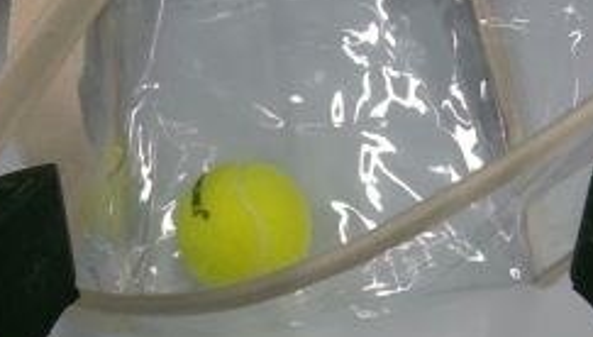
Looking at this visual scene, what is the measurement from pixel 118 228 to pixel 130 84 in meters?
0.09

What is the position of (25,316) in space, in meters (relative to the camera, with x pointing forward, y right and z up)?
(0.073, -0.038, -0.021)

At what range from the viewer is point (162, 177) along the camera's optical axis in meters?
0.32

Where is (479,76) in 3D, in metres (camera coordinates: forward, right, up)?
(0.341, 0.116, 0.058)

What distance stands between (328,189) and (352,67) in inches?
3.21

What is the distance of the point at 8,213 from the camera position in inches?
2.81

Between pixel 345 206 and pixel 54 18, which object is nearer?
pixel 54 18

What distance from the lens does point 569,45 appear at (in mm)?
350

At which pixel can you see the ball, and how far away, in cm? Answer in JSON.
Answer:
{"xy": [242, 223], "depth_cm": 25.6}

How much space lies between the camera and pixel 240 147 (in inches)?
12.84

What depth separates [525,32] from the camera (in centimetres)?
35.1

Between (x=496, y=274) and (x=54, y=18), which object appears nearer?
(x=54, y=18)

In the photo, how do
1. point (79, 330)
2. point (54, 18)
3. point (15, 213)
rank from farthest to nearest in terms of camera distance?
point (79, 330), point (54, 18), point (15, 213)

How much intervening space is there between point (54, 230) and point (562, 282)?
11.98 inches

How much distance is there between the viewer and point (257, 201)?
10.24 inches

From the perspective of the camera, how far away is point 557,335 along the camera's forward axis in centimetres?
30.2

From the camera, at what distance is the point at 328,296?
0.30 metres
